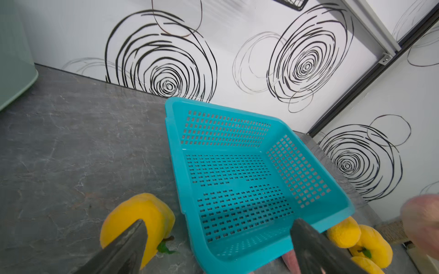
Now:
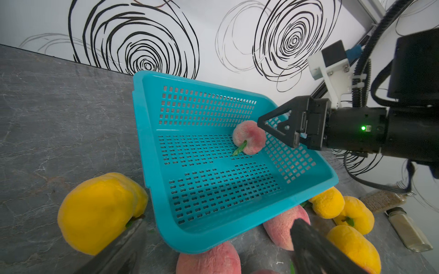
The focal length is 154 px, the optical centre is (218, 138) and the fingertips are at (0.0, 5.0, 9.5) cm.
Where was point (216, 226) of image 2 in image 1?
[242, 255]
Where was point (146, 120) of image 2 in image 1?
[177, 143]
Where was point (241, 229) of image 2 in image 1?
[266, 259]
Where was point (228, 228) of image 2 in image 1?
[254, 256]
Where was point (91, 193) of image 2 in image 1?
[131, 214]
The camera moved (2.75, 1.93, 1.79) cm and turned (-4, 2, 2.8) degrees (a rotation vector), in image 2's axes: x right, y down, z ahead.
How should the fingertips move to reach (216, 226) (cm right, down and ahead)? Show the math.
Same point in image 1: (242, 255)
Lens distortion: small
Without the rotation = (242, 255) rotated by (4, -2, -2.8) degrees = (241, 237)
Disparity in x = 241 - 216 = 25 px
Pixels from centre = 241 - 218 = 23 px
Depth = (focal length * move right - pixels from centre * move ahead) / disparity = (154 * 2.75 - 23 * 1.79) / 25 = (423.5 - 41.17) / 25 = 382.33 / 25 = 15.3 cm
Right of the camera ~ -0.2 cm
Down from the camera ~ 8.2 cm
Offset = (right, down, depth) - fingertips = (-0.2, 8.2, 15.3) - (0.0, 5.0, 9.5) = (-0.2, 3.2, 5.8) cm
Between the fingers? no
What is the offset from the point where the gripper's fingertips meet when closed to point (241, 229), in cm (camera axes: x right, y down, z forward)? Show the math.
Same point in image 1: (266, 259)
Lens distortion: small
Without the rotation = (266, 259) rotated by (4, -2, -2.8) degrees = (263, 239)
Disparity in x = 263 - 241 = 22 px
Pixels from centre = 263 - 218 = 45 px
Depth = (focal length * move right - pixels from centre * move ahead) / disparity = (154 * 2.75 - 45 * 1.79) / 22 = (423.5 - 80.55) / 22 = 342.95 / 22 = 15.6 cm
Right of the camera ~ 2.4 cm
Down from the camera ~ 8.7 cm
Offset = (right, down, depth) - fingertips = (2.4, 8.7, 15.6) - (0.0, 5.0, 9.5) = (2.4, 3.7, 6.1) cm
Between the fingers? no
